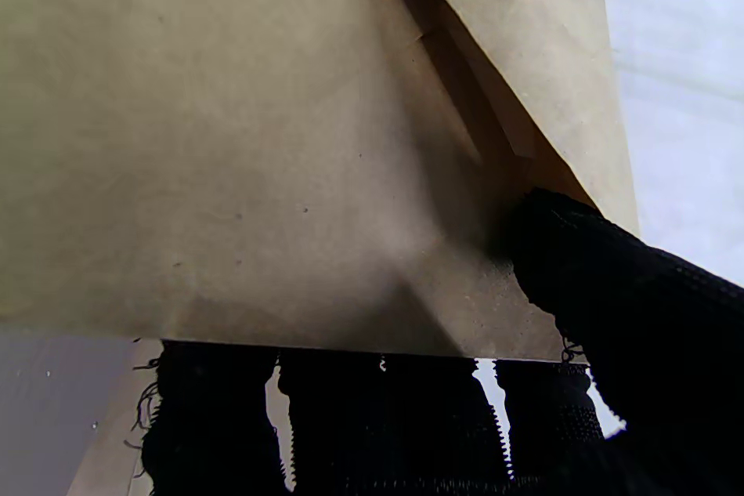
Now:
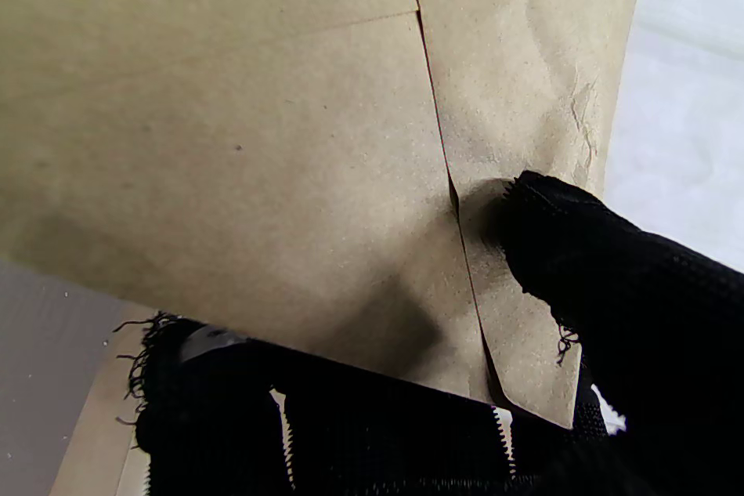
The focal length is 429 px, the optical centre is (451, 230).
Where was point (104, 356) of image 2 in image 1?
[93, 439]
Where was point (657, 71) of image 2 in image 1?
[688, 124]
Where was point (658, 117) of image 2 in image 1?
[694, 170]
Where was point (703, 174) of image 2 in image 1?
out of view
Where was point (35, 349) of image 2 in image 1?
[11, 433]
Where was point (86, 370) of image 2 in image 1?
[72, 454]
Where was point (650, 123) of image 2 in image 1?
[686, 177]
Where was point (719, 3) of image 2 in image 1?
out of view
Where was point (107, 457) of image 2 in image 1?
out of view
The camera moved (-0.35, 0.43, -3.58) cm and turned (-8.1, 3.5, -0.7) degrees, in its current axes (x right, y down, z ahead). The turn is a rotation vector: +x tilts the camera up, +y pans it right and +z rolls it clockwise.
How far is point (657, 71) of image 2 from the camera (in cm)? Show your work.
Match in image 1: (688, 124)
Lens distortion: small
Corrected for the turn = (688, 124) rotated by (8.1, -3.5, 0.7) degrees = (666, 64)
Shift in x = 666 - 657 = 9 px, too small to triangulate
Depth by eye ~ 64.2 cm
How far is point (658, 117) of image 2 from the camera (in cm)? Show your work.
Match in image 1: (694, 170)
Lens distortion: small
Corrected for the turn = (694, 170) rotated by (8.1, -3.5, 0.7) degrees = (668, 112)
Shift in x = 668 - 658 = 10 px
Pixels from centre = 668 - 451 = 217 px
Depth = (focal length * move right - pixels from centre * move ahead) / shift = (429 * (-0.35) - 217 * (-3.58)) / 10 = (-150.15 - (-776.86)) / 10 = 626.71 / 10 = 62.7 cm
